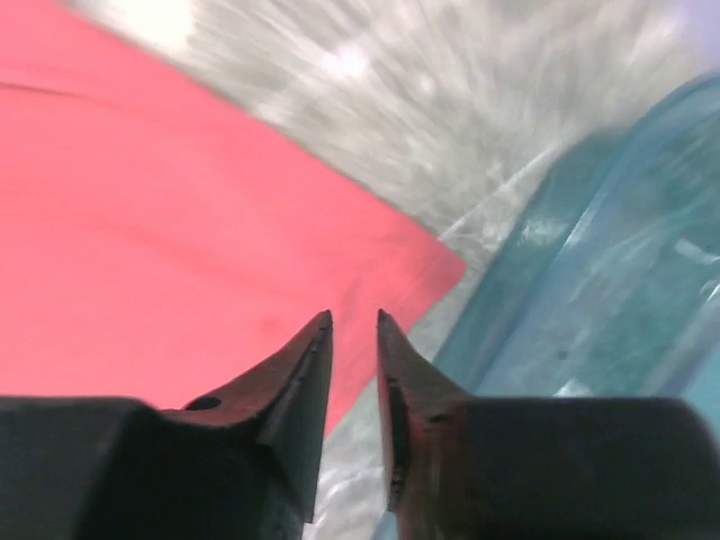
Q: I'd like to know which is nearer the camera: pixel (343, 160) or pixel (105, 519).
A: pixel (105, 519)
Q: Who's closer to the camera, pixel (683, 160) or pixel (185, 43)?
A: pixel (185, 43)
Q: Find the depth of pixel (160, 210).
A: around 9.1 inches
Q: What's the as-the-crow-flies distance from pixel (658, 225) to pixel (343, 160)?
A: around 9.1 inches
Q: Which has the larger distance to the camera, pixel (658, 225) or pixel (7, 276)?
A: pixel (658, 225)
